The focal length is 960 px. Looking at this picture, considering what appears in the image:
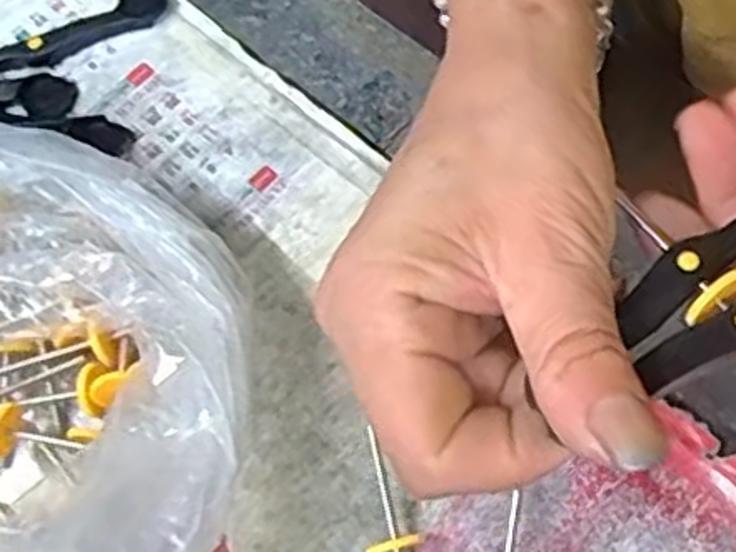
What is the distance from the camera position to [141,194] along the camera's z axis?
0.320 meters

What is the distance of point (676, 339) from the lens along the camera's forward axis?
0.690 ft

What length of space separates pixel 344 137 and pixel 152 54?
0.087 metres

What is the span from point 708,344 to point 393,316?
0.071 meters

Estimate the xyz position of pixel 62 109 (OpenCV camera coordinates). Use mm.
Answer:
(-109, -63, 389)

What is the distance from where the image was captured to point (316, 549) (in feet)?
1.012

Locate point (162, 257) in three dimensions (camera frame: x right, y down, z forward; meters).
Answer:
(-0.058, -0.006, 0.309)

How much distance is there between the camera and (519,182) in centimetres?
21.0

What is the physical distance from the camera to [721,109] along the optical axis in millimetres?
231

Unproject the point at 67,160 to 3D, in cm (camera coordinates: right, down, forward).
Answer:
(-8.9, -3.6, 32.3)

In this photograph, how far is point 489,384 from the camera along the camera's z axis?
226 mm

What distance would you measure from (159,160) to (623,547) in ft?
0.703

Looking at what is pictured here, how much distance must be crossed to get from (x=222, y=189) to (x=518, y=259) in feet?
0.581

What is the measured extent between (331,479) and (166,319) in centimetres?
7.2

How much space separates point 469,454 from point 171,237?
142 mm

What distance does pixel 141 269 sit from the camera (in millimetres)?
304

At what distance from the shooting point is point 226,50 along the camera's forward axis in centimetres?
38.3

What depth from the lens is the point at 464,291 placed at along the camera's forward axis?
8.41 inches
